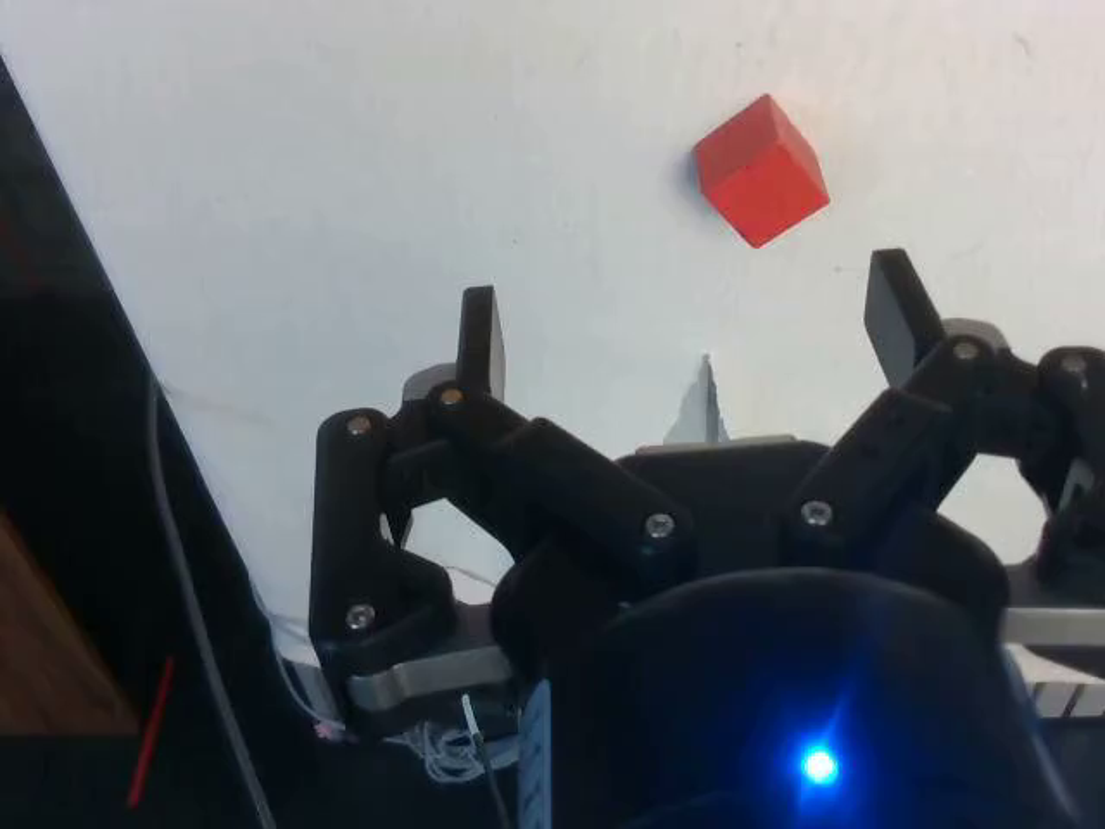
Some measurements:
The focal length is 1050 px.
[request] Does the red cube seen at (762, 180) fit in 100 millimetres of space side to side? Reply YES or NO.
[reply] YES
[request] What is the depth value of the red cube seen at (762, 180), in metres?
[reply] 0.548 metres
